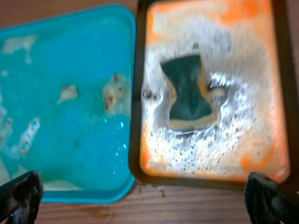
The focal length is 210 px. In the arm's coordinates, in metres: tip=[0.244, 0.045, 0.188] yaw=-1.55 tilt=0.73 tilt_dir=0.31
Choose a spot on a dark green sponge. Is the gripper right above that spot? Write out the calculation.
Dark green sponge: pixel (187, 86)
Spot straight below the gripper: (178, 170)
Gap right in the image ≈ 0.016 m
Gap up in the image ≈ 0.102 m
Image right, in the arm's axes = (cos(yaw), sin(yaw)) = (cos(-1.55), sin(-1.55)) = (0.021, -1.000)
Image up, in the arm's axes = (-sin(yaw), cos(yaw)) = (1.000, 0.021)
Move = gap right * image right + gap up * image up = 0.016 * (0.021, -1.000) + 0.102 * (1.000, 0.021) = (0.102, -0.014) m
New position = tip + move = (0.244, 0.045) + (0.102, -0.014) = (0.346, 0.031) m
Distance to move = sqrt(0.102^2 + (-0.014)^2) = 0.103 m
Lined up (within 0.02 m)? 0.103 >= 0.02, so no
